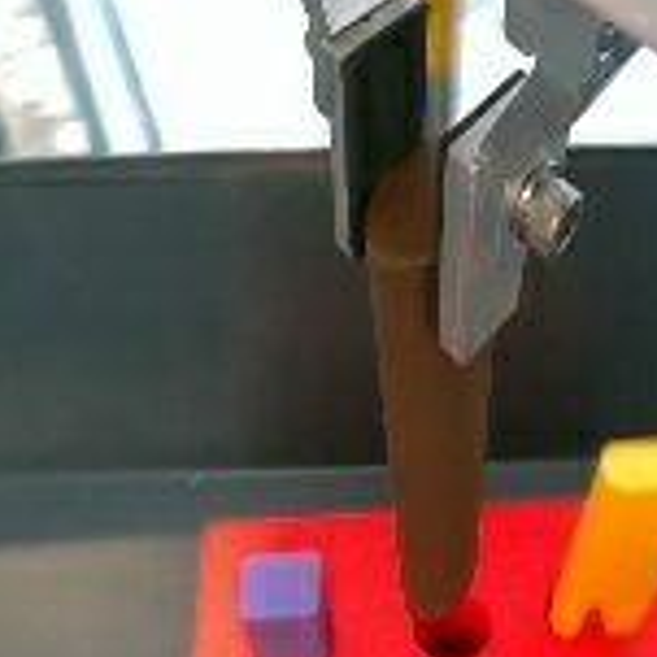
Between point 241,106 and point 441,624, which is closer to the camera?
point 441,624

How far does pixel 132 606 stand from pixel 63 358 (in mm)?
110

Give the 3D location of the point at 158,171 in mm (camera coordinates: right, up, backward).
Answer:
(-80, 55, -337)

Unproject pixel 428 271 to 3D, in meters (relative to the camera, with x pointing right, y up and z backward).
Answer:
(0.021, 0.009, -0.141)

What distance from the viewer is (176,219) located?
0.349 meters

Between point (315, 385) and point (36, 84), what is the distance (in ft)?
0.611

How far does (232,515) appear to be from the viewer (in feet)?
1.323

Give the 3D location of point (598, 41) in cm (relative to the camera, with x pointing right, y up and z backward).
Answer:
(4.0, 3.2, -10.0)

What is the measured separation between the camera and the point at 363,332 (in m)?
0.375

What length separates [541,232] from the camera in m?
0.119

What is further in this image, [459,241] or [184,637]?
[184,637]

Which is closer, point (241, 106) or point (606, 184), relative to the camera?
point (606, 184)

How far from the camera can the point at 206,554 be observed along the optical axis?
339mm

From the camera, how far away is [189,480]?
0.418 metres

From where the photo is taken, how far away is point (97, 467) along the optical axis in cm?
42.2

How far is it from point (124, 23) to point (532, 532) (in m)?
0.295

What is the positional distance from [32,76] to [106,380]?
0.408 ft

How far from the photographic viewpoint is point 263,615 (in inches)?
10.60

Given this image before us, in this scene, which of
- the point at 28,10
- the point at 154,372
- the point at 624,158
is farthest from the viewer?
the point at 154,372

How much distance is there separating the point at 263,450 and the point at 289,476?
20mm

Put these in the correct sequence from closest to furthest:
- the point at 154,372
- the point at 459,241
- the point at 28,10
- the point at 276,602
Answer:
the point at 459,241 < the point at 276,602 < the point at 28,10 < the point at 154,372

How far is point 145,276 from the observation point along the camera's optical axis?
1.195 ft

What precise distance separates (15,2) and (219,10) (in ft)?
0.325
